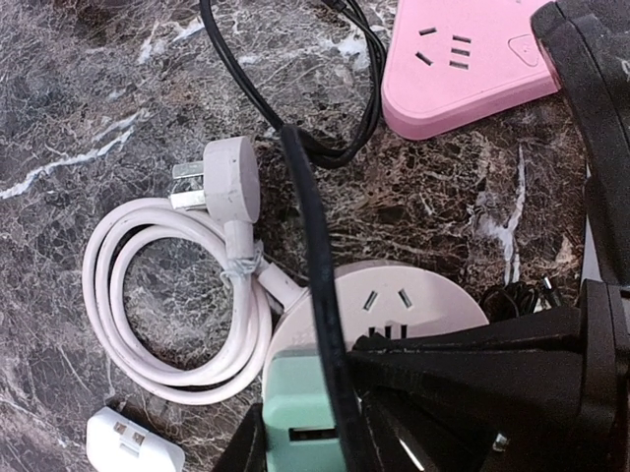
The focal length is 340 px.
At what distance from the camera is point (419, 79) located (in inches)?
4.53

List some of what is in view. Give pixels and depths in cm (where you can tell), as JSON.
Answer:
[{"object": "white plug", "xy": [229, 180], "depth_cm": 11.9}, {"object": "mint green plug", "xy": [295, 413], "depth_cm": 7.6}, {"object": "pink socket block", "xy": [463, 59], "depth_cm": 11.0}, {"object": "black cable", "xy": [315, 256]}]

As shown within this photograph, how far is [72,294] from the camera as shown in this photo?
6.64 inches

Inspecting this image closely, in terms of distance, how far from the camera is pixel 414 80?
0.115m

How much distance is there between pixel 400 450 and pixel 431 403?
43 mm

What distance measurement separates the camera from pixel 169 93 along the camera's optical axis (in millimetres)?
156

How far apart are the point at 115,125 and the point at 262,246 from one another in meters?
0.109

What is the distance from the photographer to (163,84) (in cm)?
15.5

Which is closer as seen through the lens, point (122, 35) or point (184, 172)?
point (184, 172)

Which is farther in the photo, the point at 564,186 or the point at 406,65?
the point at 564,186

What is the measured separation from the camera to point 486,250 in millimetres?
148

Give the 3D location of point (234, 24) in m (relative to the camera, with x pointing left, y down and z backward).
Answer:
(0.038, -0.112, -0.150)

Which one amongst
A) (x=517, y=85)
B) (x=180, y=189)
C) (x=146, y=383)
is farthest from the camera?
(x=146, y=383)

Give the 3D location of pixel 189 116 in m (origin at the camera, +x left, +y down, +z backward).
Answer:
(0.059, -0.061, -0.155)

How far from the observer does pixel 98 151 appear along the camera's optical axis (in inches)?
6.35

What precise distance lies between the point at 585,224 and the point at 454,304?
0.333ft

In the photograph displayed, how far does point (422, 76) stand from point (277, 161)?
75mm

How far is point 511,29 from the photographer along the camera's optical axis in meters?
0.103
